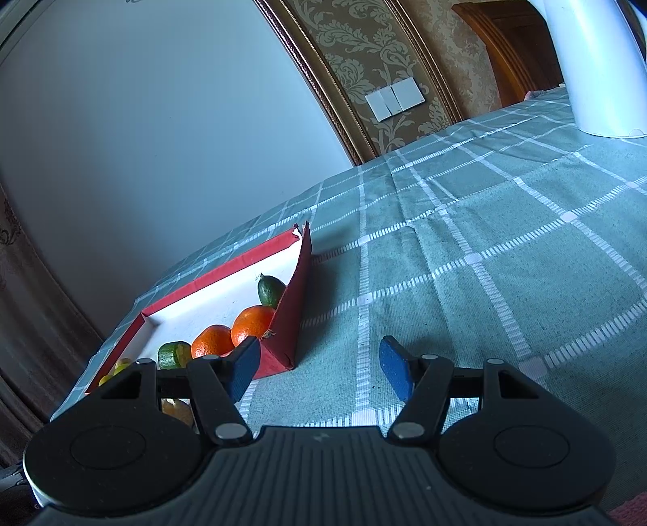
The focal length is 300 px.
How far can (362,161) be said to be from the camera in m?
0.84

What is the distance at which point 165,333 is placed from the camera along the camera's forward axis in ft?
1.28

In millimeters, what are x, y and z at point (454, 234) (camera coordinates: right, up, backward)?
(116, 32, -243)

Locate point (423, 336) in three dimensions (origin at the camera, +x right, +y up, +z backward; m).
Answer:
(0.062, -0.039, -0.171)

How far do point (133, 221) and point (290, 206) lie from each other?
0.65m

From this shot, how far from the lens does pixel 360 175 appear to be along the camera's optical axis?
570mm

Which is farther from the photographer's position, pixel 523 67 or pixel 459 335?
pixel 523 67

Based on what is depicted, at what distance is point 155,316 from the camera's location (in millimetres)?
442

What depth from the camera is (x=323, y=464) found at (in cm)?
4.7

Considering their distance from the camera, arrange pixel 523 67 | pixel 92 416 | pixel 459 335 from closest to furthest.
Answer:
1. pixel 92 416
2. pixel 459 335
3. pixel 523 67

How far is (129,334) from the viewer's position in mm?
401

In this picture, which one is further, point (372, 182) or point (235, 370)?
point (372, 182)

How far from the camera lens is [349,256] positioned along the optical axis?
1.018 ft

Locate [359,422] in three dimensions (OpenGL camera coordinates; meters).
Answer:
(0.020, -0.078, -0.142)

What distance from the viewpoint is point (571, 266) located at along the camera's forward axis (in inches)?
5.63

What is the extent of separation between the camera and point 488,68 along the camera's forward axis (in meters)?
0.80

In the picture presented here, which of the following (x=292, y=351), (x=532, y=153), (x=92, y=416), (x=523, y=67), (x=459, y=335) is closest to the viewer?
(x=92, y=416)

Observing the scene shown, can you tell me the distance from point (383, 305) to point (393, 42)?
2.935ft

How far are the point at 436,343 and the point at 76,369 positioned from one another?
130.0cm

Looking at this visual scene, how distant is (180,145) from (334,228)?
72.4cm

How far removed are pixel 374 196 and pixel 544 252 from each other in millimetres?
286

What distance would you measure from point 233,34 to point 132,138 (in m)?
0.47

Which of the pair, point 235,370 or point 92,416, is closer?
point 92,416
